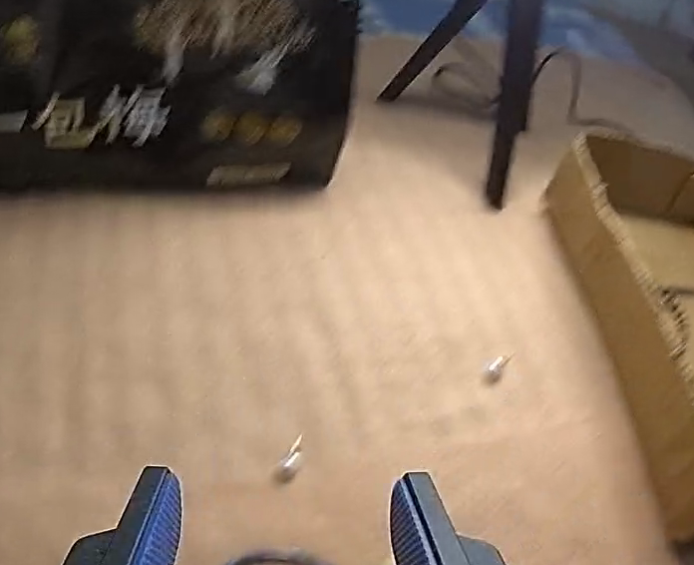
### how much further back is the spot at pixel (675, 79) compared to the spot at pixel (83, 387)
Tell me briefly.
Roughly 1335 mm farther from the camera.

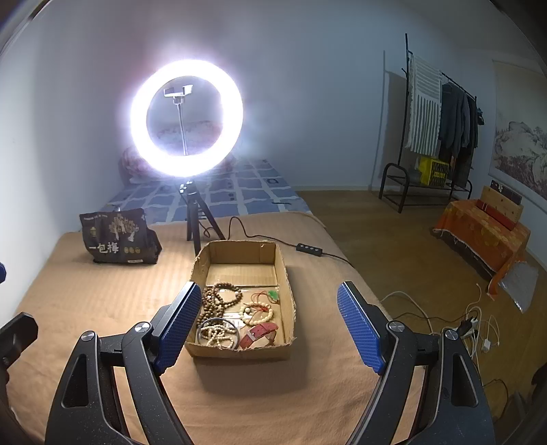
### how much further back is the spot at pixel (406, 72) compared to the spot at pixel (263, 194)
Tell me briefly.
Roughly 176 mm farther from the camera.

